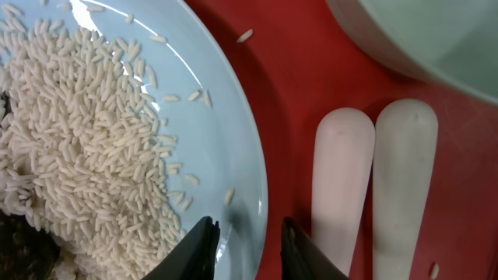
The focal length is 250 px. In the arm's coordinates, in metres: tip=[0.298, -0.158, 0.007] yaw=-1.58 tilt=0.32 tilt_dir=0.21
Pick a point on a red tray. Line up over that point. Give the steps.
Red tray: pixel (306, 74)
Going straight down, the gripper lands at: (248, 224)
Error right in the image ≈ 0.022 m
Error up in the image ≈ 0.059 m
Image right, in the arm's axes = (cos(yaw), sin(yaw)) = (cos(-1.58), sin(-1.58)) = (-0.009, -1.000)
Image up, in the arm's axes = (-sin(yaw), cos(yaw)) = (1.000, -0.009)
Move = error right * image right + error up * image up = 0.022 * (-0.009, -1.000) + 0.059 * (1.000, -0.009) = (0.059, -0.023) m
Target = tip + move = (0.298, -0.158) + (0.059, -0.023) = (0.357, -0.181) m
Length of the move = sqrt(0.059^2 + (-0.023)^2) = 0.063 m
Lined up to begin with (within 0.02 m)? 0.063 >= 0.02, so no
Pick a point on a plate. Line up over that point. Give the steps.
Plate: pixel (219, 152)
Going straight down, the gripper lands at: (248, 224)
Error right in the image ≈ -0.012 m
Error up in the image ≈ 0.028 m
Image right, in the arm's axes = (cos(yaw), sin(yaw)) = (cos(-1.58), sin(-1.58)) = (-0.009, -1.000)
Image up, in the arm's axes = (-sin(yaw), cos(yaw)) = (1.000, -0.009)
Move = error right * image right + error up * image up = -0.012 * (-0.009, -1.000) + 0.028 * (1.000, -0.009) = (0.028, 0.012) m
Target = tip + move = (0.298, -0.158) + (0.028, 0.012) = (0.326, -0.146) m
Length of the move = sqrt(0.028^2 + 0.012^2) = 0.030 m
Lined up to begin with (within 0.02 m)? 0.030 >= 0.02, so no
